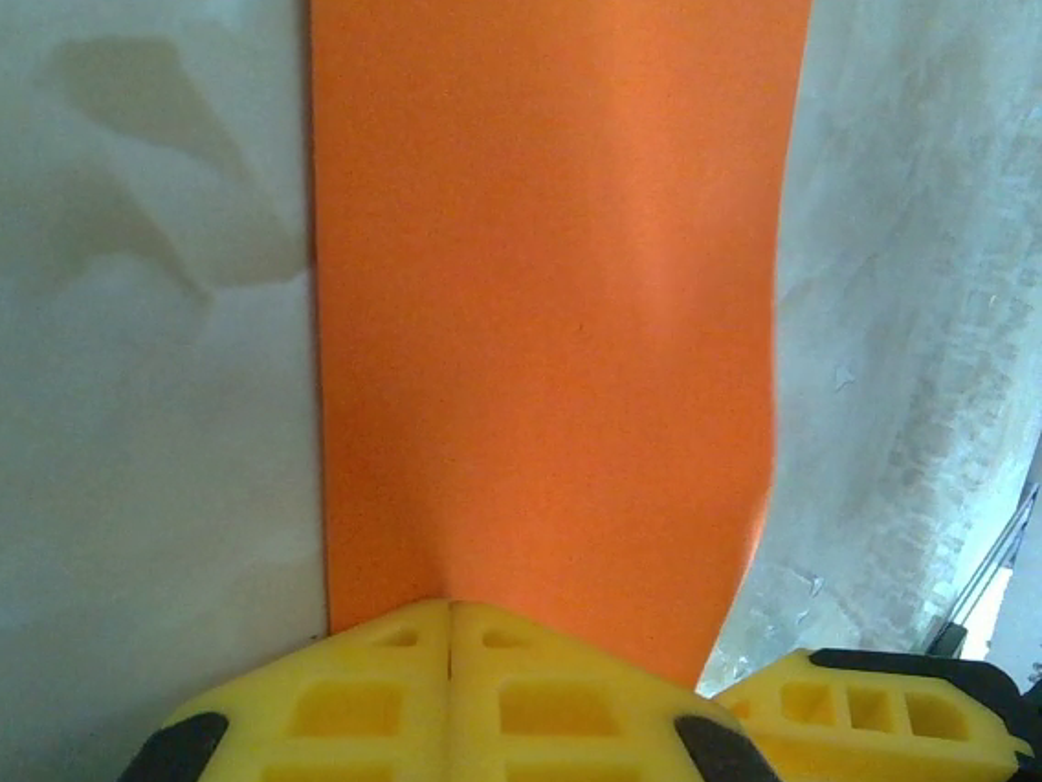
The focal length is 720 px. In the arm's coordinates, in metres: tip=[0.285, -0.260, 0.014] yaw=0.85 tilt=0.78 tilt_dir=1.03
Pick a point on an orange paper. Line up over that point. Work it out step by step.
Orange paper: at (554, 107)
Where the gripper would land: (439, 632)
Offset right in the image ~ 0.016 m
Offset up in the image ~ 0.065 m
Image right, in the arm's axes = (cos(yaw), sin(yaw)) = (cos(0.85), sin(0.85)) = (0.660, 0.751)
Image up, in the arm's axes = (-sin(yaw), cos(yaw)) = (-0.751, 0.660)
Move = offset right * image right + offset up * image up = 0.016 * (0.660, 0.751) + 0.065 * (-0.751, 0.660) = (-0.038, 0.055) m
Target = tip + move = (0.285, -0.260) + (-0.038, 0.055) = (0.247, -0.205) m
Distance to move = sqrt((-0.038)**2 + 0.055**2) = 0.067 m
Lined up before the move (within 0.02 m)? 0.067 >= 0.02, so no
